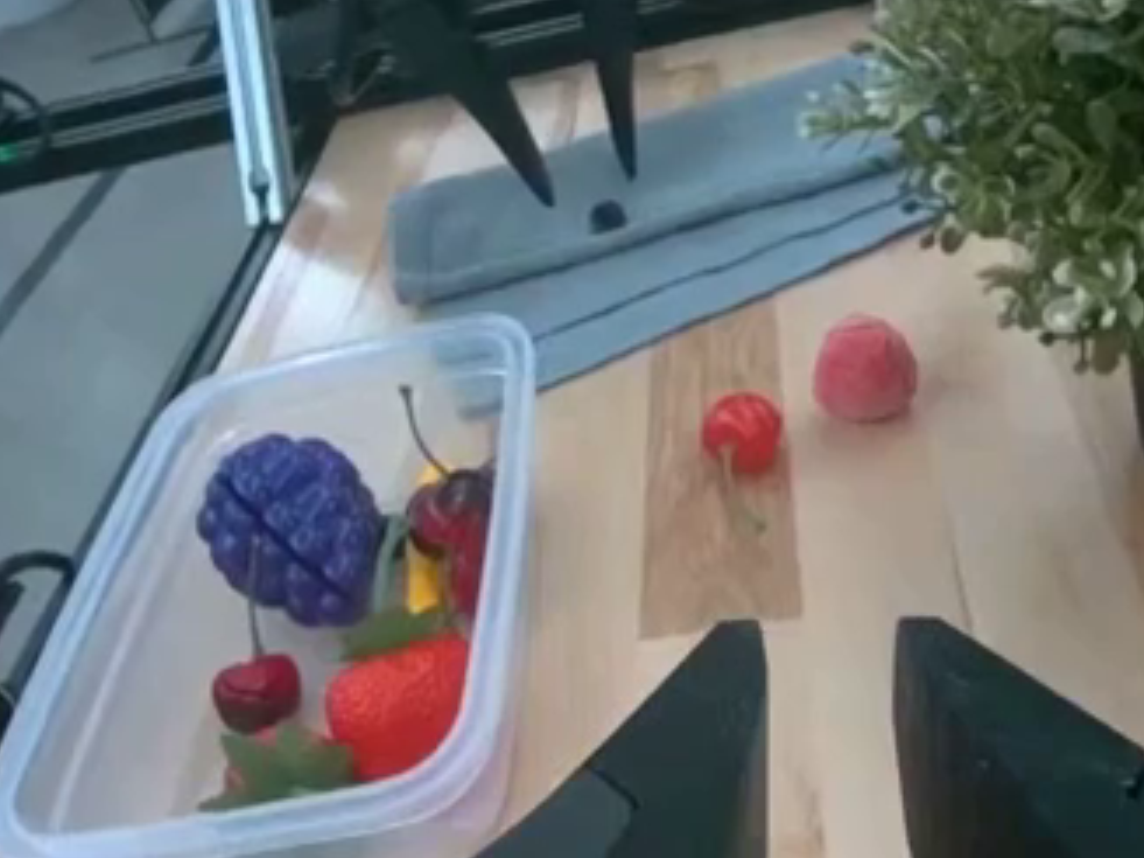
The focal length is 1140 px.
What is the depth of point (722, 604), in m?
0.318
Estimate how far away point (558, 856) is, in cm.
6.3
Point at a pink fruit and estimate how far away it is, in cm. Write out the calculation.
Position in the image: (869, 369)
Edges: (864, 316), (864, 421)
Size in pixels = 421 - 316 = 105 px
True size ≈ 3.2 cm
Depth = focal length · true size / size in pixels = 1140 · 3.2 / 105 = 34.7 cm
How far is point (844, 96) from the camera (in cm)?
25.1
